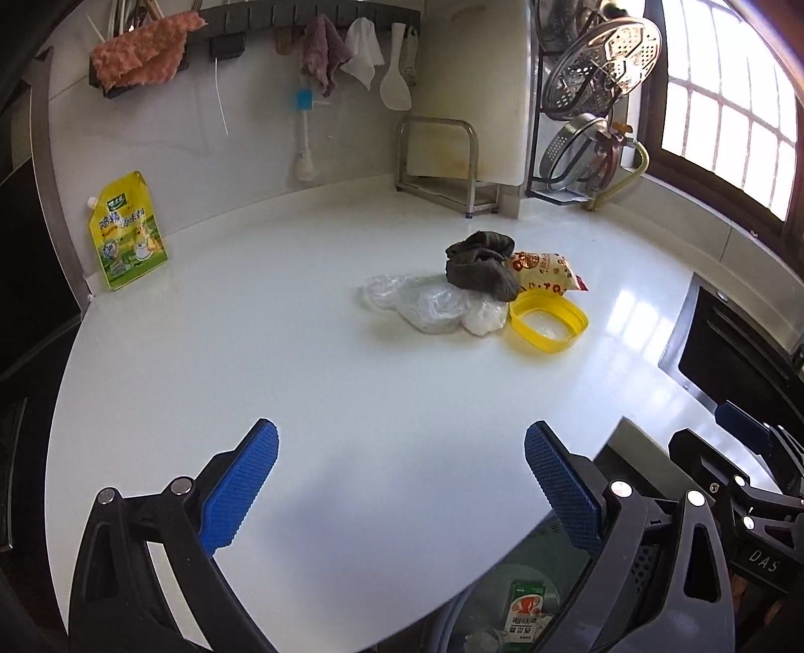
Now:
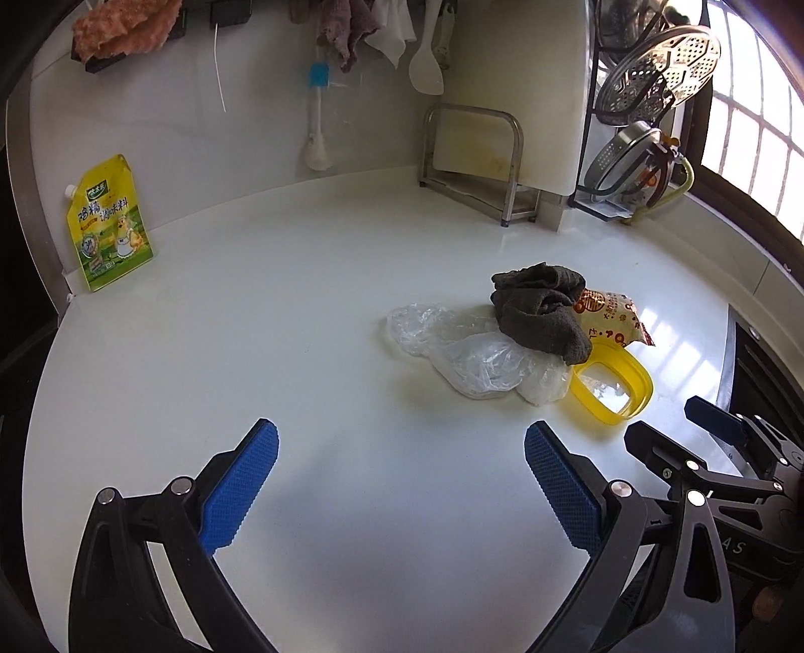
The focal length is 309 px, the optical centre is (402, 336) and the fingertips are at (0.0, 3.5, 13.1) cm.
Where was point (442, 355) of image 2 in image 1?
[402, 300]
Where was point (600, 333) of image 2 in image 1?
[539, 286]
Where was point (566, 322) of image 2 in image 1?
[491, 266]
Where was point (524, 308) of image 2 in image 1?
[462, 262]
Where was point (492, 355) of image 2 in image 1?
[437, 294]
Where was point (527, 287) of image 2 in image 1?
[467, 250]
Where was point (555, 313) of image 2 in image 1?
[484, 262]
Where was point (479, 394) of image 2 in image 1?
[431, 326]
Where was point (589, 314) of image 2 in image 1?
[526, 271]
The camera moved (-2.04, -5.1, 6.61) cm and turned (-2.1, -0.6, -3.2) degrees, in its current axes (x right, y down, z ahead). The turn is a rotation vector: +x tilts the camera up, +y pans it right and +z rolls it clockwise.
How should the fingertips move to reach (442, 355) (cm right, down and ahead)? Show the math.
Match in image 1: (402, 300)
Lens distortion: small
With the camera's turn undone = (402, 300) rotated by (2.1, 0.6, 3.2) degrees = (408, 289)
Shift in y = 289 - 355 = -66 px
Pixels from centre = 289 - 336 = -47 px
Depth = (focal length * move down - pixels from centre * move ahead) / shift = (309 * (-5.1) - (-47) * 6.61) / (-66) = (-1575.9 - (-310.67)) / (-66) = -1265.23 / (-66) = 19.2 cm
Right of the camera = (x - centre x) * depth / focal length = (442 - 402) * 19.2 / 309 = 2.5 cm
Down from the camera = (y - centre y) * depth / focal length = (355 - 336) * 19.2 / 309 = 1.2 cm
Offset = (right, down, depth) - fingertips = (2.5, 1.2, 19.2) - (0.0, 3.5, 13.1) = (2.5, -2.3, 6.1) cm
Between the fingers? no
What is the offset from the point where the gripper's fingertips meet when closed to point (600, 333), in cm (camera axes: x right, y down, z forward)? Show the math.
Match in image 1: (539, 286)
Lens distortion: too large to triangulate
Depth by eye ≈ 21.9 cm
Right of the camera ≈ 16.5 cm
Down from the camera ≈ -0.2 cm
Offset = (right, down, depth) - fingertips = (16.5, -0.2, 21.9) - (0.0, 3.5, 13.1) = (16.5, -3.7, 8.8) cm
Between the fingers? no
